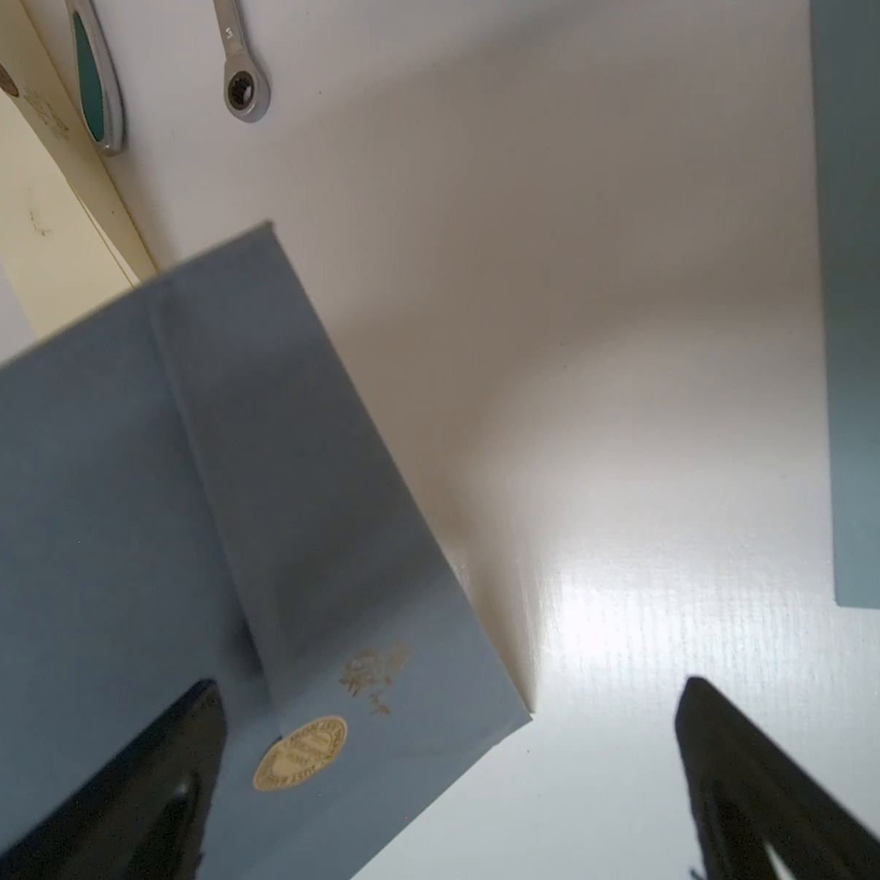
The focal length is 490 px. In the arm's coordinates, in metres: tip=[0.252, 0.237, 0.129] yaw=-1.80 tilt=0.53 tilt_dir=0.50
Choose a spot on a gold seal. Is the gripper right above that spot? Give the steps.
Gold seal: pixel (308, 749)
Going straight down, the gripper lands at: (553, 539)
Gap right in the picture ≈ -0.045 m
Gap up in the picture ≈ -0.031 m
Picture right, in the arm's axes = (cos(yaw), sin(yaw)) = (cos(-1.80), sin(-1.80)) = (-0.227, -0.974)
Picture up, in the arm's axes = (-sin(yaw), cos(yaw)) = (0.974, -0.227)
Move = gap right × picture right + gap up × picture up = -0.045 × (-0.227, -0.974) + (-0.031) × (0.974, -0.227) = (-0.020, 0.051) m
New position = tip + move = (0.252, 0.237) + (-0.020, 0.051) = (0.232, 0.288) m
Length of the move = √((-0.020)² + 0.051²) = 0.055 m
Lined up (within 0.02 m)? 0.055 ≥ 0.02, so no
